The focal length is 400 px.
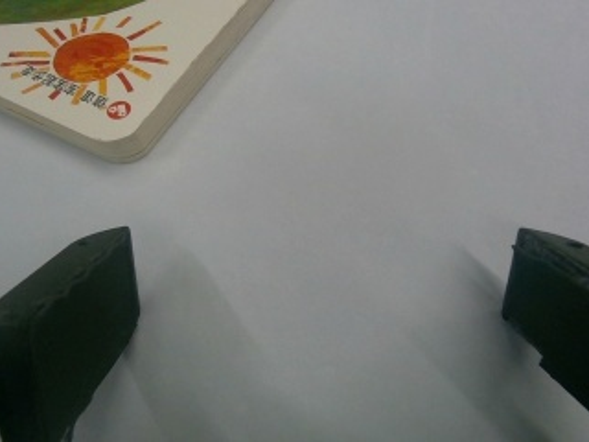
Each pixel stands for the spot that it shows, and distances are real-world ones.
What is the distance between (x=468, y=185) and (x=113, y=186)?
10.2 cm

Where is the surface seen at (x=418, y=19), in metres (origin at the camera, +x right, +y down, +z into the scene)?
(0.047, -0.076, 0.150)

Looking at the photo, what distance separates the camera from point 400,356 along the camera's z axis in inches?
3.67

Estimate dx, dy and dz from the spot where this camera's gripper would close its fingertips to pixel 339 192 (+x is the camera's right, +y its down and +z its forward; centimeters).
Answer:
(0.7, -1.4, 0.1)

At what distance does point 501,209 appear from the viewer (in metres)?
0.113

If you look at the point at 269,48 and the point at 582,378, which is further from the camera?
the point at 269,48

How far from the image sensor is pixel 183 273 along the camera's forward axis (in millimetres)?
101

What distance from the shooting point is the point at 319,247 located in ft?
0.347

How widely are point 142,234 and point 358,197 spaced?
6.0 cm

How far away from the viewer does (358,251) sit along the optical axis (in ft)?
0.346

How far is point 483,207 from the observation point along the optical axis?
0.113 metres

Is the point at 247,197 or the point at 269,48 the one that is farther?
the point at 269,48

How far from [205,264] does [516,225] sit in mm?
84

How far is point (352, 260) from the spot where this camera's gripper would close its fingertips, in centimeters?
1.3

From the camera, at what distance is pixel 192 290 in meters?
0.099

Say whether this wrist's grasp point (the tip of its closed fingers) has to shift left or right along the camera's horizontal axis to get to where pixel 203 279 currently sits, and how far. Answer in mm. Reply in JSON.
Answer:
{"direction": "left", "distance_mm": 29}

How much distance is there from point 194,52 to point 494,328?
0.114 m

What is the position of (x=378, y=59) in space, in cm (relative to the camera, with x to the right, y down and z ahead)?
(2.9, -5.6, 14.0)

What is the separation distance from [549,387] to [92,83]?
143mm

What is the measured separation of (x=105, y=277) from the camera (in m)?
0.072

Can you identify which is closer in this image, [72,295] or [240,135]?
[72,295]

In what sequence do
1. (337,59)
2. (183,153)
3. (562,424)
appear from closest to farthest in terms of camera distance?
(562,424) < (183,153) < (337,59)

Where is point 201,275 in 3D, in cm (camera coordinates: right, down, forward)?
(-2.4, 1.4, 10.1)

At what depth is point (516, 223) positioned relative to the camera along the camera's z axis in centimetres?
11.1

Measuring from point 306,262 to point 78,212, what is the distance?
0.211 feet

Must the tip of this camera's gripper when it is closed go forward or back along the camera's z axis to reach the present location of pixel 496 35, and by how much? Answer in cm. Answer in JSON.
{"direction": "forward", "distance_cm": 3.4}

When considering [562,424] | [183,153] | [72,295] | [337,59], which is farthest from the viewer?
[337,59]
